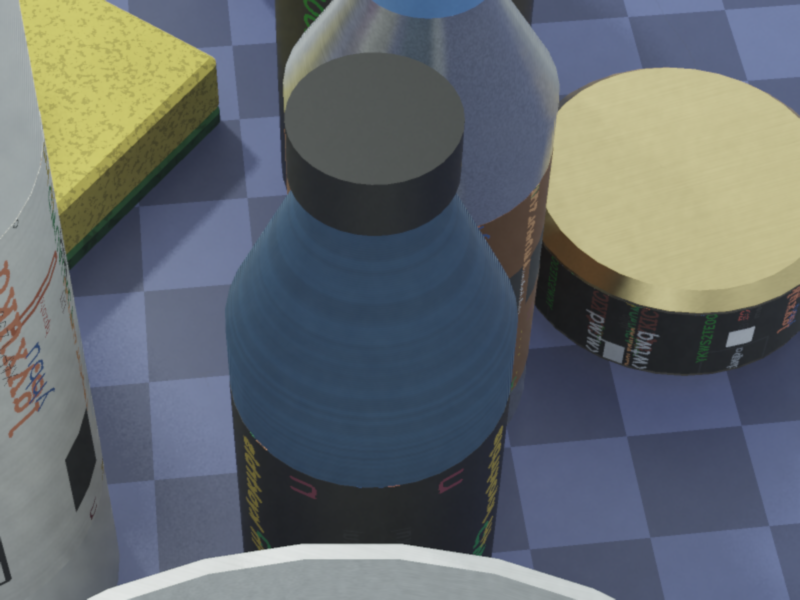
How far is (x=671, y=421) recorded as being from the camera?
50.1 centimetres

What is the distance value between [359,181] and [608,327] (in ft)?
0.64

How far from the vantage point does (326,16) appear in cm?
41.2

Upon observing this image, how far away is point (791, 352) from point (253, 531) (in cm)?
17.9

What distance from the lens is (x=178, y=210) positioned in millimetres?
541

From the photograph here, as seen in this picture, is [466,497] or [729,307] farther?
[729,307]

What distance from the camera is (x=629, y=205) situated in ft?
1.64

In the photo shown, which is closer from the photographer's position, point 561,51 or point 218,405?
point 218,405

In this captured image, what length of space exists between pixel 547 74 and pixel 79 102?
16.3 centimetres

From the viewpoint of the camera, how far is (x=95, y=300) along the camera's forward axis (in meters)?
0.52

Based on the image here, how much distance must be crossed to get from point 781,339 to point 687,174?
50 millimetres

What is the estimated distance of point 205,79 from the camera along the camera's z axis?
1.773ft

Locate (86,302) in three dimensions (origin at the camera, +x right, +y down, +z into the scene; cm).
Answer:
(-8.4, 0.1, 52.1)

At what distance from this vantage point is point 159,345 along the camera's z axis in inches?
20.17

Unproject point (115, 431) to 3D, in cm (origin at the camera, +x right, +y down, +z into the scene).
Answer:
(-7.3, 3.4, 49.5)

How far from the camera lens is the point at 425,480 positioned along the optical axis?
0.36 meters

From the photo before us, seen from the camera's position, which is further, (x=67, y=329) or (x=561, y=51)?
(x=561, y=51)

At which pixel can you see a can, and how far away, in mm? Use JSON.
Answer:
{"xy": [673, 222], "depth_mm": 496}
